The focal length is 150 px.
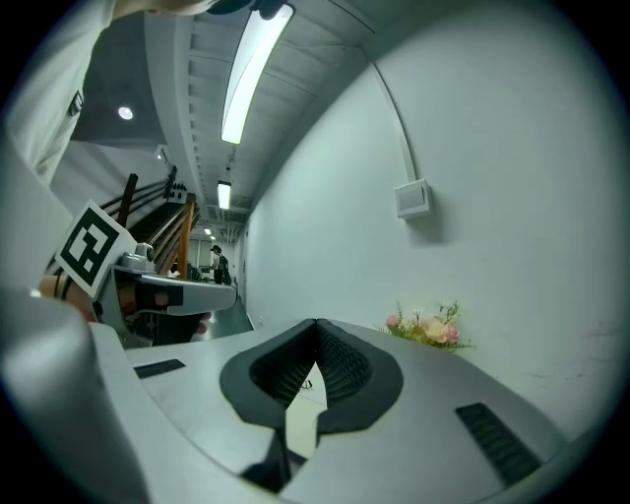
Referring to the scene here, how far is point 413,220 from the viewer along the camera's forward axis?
361mm

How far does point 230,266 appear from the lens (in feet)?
13.76

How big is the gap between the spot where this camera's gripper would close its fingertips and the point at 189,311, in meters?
0.11

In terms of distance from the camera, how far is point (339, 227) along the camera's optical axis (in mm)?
626

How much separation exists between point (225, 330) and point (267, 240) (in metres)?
1.80

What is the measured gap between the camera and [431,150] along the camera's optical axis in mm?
304

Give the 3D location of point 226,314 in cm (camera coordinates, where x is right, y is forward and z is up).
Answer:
(-190.8, 275.3, -137.9)

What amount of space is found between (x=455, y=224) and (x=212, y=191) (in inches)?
144.77

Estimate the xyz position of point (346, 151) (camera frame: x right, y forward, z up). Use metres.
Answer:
(0.136, 0.598, 0.445)

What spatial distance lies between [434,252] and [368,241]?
0.21 m

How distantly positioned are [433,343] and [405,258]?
0.23 meters

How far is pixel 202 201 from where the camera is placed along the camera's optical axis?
2.75m

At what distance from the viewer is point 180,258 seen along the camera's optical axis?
224.4 centimetres

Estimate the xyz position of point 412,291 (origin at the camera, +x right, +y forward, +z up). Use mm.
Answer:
(256, 351, -113)

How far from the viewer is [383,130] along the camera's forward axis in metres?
0.43

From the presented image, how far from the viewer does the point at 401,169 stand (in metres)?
0.39

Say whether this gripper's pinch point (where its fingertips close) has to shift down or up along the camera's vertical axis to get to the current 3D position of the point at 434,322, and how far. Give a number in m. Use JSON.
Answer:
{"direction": "down", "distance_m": 0.092}

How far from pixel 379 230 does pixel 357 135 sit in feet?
1.45

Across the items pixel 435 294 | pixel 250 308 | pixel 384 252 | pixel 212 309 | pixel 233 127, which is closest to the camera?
pixel 212 309

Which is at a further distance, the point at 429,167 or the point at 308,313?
the point at 308,313

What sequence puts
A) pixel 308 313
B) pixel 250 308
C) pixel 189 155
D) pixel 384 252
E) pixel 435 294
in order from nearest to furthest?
pixel 435 294 → pixel 384 252 → pixel 308 313 → pixel 189 155 → pixel 250 308

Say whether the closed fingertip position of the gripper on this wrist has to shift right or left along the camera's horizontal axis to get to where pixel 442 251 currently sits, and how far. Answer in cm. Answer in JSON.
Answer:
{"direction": "right", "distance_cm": 30.7}

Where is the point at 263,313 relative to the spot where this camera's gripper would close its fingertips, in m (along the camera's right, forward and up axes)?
(-0.636, 1.557, -0.716)

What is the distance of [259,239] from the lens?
2049 millimetres

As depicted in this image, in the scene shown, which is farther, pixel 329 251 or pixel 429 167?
pixel 329 251

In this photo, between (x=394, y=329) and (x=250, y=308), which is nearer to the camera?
(x=394, y=329)

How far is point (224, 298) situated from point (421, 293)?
0.42 m
